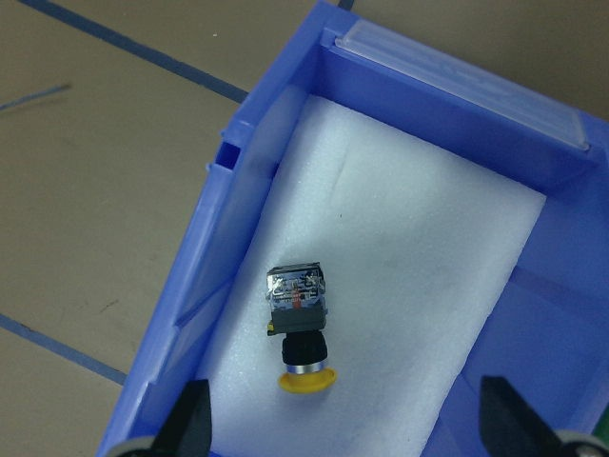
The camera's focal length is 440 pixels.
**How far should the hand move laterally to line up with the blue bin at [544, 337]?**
11.4 centimetres to the right or so.

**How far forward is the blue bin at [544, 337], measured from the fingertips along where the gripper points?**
Around 7.5 centimetres to go.

